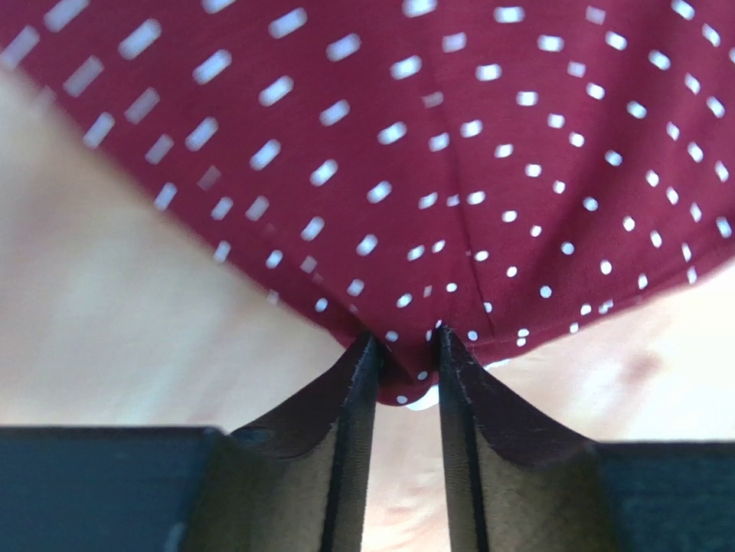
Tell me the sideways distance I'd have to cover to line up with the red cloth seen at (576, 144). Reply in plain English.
Relative to the jaws, the side-to-side position of the red cloth is 5 centimetres to the right.
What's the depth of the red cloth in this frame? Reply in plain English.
The distance from the camera to the red cloth is 14 centimetres.
